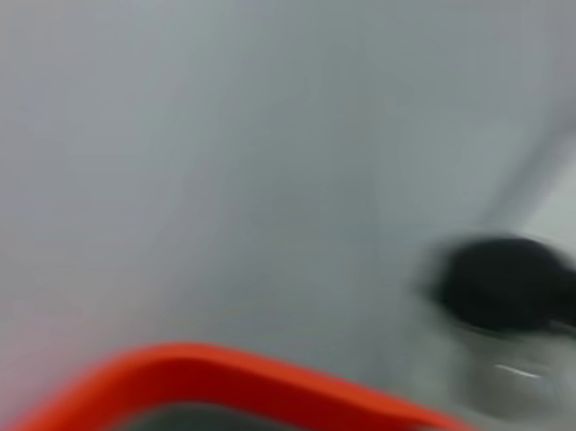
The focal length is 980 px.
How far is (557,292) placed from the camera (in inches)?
20.04

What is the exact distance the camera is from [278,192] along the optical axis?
511 millimetres

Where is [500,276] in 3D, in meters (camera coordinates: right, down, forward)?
(0.108, 0.032, 0.510)

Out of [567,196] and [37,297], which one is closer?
[37,297]

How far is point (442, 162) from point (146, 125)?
0.309 metres

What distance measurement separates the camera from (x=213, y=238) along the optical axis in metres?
0.471

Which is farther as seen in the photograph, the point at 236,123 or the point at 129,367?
the point at 236,123

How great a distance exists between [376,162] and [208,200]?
16.5cm

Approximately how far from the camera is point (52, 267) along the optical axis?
1.264ft

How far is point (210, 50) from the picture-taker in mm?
441

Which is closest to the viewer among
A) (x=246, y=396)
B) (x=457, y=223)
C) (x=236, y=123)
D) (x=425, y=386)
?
(x=246, y=396)

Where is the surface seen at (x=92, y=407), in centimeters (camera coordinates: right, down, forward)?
(-7.5, 7.4, 37.0)

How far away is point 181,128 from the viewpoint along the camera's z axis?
17.13 inches

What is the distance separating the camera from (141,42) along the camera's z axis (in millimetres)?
403

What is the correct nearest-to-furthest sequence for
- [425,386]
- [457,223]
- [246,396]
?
[246,396] → [425,386] → [457,223]

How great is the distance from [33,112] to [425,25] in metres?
0.319

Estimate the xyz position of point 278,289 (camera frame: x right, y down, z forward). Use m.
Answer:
(-0.005, 0.040, 0.530)

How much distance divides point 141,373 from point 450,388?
0.838 feet

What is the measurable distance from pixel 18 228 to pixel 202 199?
111mm

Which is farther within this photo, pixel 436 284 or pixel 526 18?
pixel 526 18

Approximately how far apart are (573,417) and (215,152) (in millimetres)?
272

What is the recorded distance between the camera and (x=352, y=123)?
0.564 metres

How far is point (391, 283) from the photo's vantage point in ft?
2.122
